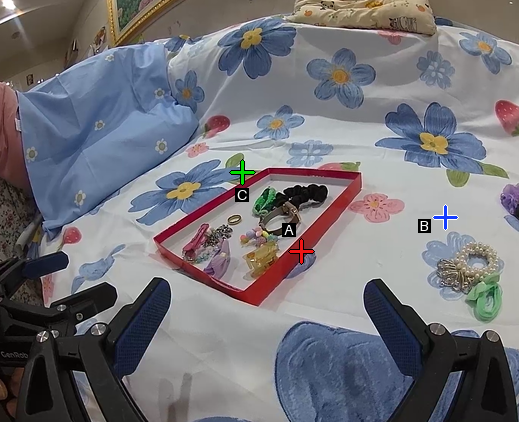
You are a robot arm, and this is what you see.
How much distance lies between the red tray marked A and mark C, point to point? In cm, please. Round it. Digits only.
32
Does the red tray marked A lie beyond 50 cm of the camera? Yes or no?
No.
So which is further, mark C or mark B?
mark C
